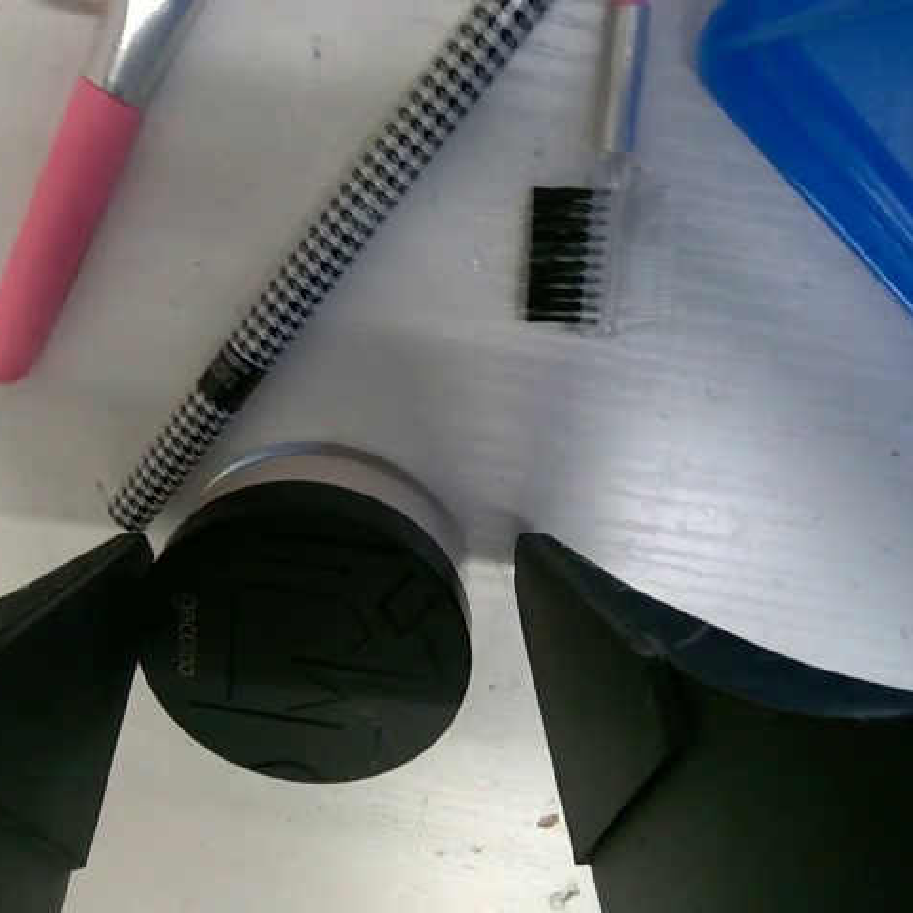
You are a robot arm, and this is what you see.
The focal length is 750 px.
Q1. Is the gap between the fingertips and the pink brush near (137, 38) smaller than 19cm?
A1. Yes

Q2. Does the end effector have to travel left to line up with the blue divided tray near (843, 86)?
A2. No

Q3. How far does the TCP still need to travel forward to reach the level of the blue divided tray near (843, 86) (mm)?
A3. Around 31mm forward.

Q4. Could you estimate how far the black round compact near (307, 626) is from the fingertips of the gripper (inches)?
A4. It measures 0.9in.

